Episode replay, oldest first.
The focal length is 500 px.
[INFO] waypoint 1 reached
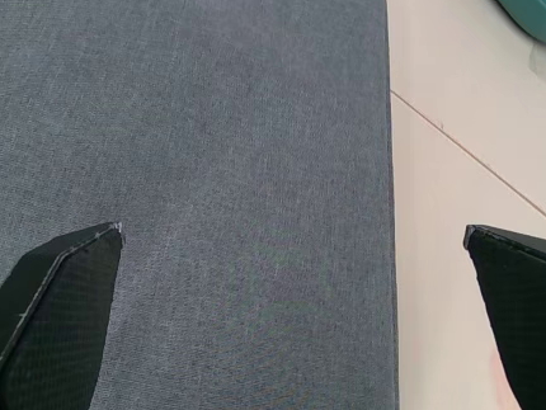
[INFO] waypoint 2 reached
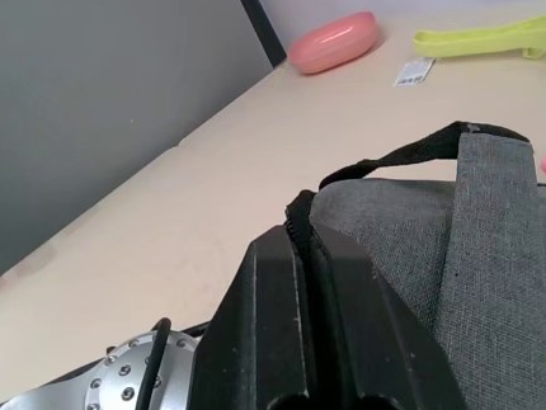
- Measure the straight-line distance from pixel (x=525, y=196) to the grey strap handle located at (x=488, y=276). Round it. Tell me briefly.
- They're about 3 cm apart.
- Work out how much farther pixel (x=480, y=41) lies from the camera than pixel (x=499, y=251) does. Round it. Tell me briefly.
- That's about 45 cm.
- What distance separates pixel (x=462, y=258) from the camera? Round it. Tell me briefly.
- I'd say 10 cm.
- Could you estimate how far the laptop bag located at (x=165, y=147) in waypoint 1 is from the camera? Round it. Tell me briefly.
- The depth is 20 cm.
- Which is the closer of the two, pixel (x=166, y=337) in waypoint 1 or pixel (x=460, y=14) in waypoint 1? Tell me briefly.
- Pixel (x=166, y=337) in waypoint 1, by the look of it.
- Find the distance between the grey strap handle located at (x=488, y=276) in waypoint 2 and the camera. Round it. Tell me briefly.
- 10 cm from the camera.
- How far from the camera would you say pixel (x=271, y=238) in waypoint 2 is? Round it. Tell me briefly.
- About 9 cm.
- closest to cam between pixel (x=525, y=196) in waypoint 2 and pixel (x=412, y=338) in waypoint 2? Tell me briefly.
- Pixel (x=412, y=338) in waypoint 2, I think.
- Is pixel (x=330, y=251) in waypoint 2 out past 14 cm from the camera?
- no
